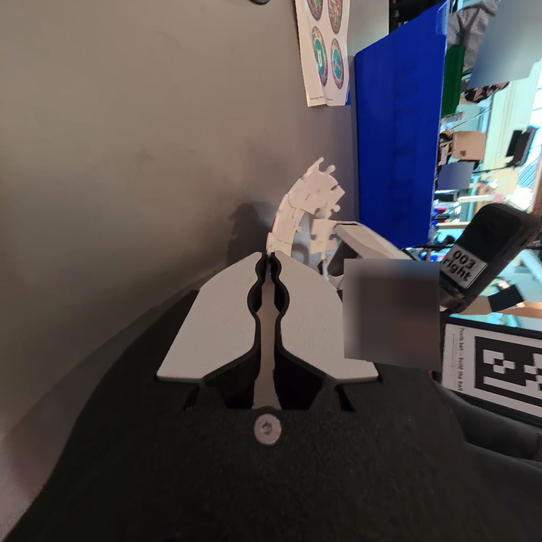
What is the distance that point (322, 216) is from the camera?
187 millimetres

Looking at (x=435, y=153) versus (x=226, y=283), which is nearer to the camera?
(x=226, y=283)

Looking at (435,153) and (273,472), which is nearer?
(273,472)

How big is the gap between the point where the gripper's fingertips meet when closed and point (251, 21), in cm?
15.3

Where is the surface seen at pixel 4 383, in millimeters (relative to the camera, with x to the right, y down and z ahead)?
(-82, 35, 70)

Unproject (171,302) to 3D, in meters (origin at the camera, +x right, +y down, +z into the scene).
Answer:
(-0.050, 0.016, 0.115)

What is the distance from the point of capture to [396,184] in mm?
343

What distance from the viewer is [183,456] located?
0.045 meters

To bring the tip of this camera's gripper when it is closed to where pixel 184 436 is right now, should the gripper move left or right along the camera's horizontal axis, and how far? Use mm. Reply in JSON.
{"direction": "left", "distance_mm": 17}

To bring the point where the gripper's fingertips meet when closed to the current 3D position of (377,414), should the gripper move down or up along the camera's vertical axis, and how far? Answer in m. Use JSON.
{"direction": "down", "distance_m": 0.044}

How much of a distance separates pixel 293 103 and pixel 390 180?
223 mm

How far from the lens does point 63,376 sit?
82mm

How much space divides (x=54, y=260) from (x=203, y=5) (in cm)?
14.5

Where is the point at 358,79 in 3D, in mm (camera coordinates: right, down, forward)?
(125, -271, 322)

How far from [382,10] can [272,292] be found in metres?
0.596

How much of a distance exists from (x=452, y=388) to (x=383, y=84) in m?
0.709

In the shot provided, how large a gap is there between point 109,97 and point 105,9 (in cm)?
3.1

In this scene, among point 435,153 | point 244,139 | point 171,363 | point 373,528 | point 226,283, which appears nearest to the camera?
point 373,528

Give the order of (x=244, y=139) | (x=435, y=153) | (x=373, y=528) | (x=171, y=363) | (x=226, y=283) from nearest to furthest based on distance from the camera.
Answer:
(x=373, y=528) → (x=171, y=363) → (x=226, y=283) → (x=244, y=139) → (x=435, y=153)

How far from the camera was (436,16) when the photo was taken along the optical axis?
252mm

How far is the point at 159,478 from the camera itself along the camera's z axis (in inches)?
1.66

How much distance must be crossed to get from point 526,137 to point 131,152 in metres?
2.904

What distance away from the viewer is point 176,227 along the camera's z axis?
0.114m

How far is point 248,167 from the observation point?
0.154 m

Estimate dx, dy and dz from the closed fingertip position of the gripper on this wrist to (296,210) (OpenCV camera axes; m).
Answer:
(0.020, -0.033, 0.019)

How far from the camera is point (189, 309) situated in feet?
0.281

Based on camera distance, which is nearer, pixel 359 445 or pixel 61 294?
pixel 359 445
